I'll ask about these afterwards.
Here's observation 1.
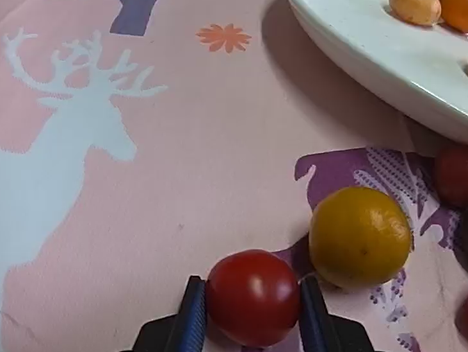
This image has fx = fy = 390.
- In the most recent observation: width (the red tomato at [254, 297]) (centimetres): 3
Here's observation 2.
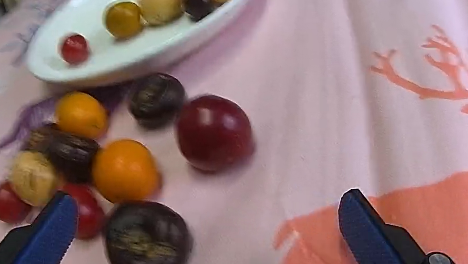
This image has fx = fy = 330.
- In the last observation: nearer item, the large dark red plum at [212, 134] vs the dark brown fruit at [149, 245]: dark brown fruit
